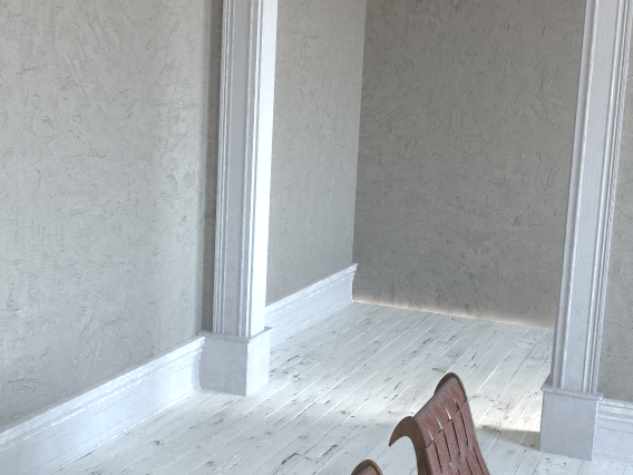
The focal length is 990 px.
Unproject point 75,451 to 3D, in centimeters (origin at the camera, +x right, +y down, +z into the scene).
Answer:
(-104, 92, 421)

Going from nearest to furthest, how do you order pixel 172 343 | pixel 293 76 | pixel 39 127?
pixel 39 127
pixel 172 343
pixel 293 76

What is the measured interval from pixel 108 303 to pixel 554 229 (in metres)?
3.56

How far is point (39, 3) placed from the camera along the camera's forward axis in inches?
146

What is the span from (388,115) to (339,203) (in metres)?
0.74

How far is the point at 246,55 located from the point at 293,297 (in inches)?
75.0

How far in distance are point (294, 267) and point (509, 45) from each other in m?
2.13

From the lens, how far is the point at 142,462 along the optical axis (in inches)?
166

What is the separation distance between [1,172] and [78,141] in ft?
1.61

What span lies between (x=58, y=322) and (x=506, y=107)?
12.7ft

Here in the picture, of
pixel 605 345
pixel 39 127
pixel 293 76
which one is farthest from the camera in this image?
pixel 293 76

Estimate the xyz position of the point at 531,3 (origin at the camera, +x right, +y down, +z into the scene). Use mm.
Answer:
(1438, -1569, 6677)

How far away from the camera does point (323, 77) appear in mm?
6493

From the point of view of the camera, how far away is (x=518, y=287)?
6.97 metres

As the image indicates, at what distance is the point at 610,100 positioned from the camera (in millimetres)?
4303

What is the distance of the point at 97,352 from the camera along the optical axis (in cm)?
433

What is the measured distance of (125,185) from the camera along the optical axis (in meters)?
4.40

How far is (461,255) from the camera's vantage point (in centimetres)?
709

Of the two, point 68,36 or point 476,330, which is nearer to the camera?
point 68,36

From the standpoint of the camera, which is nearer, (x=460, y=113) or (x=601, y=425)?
(x=601, y=425)

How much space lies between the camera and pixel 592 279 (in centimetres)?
444

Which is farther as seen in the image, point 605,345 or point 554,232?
point 554,232

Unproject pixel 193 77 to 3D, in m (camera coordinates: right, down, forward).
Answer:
(-0.61, -0.79, 4.87)
